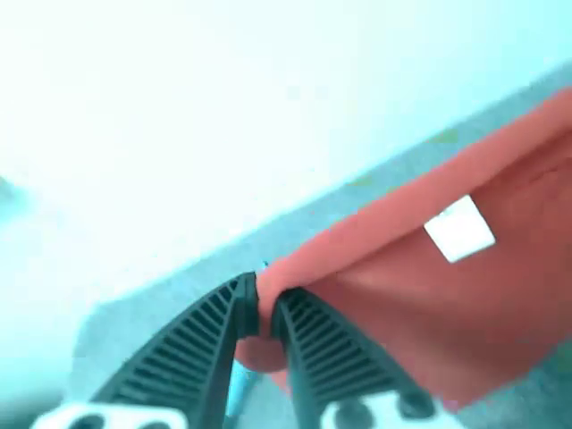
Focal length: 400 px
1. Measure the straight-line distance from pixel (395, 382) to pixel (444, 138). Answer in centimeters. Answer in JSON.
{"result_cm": 50.5}
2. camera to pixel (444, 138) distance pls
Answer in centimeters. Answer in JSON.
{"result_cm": 53.3}
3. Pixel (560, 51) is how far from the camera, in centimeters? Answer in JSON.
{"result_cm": 53.9}
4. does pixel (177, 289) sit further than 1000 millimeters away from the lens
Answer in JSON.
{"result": false}
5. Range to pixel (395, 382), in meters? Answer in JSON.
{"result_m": 0.086}
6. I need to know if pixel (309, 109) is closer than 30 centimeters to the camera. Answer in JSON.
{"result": false}
